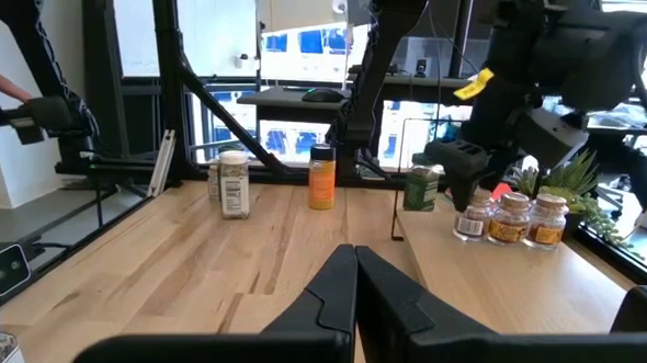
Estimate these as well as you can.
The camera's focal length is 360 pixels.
* **sideways alignment to the barcode seen at (469, 226):** Right by 6.7 in.
* **the barcode seen at (469, 226) depth along approach from fingertips:** 11.8 in.
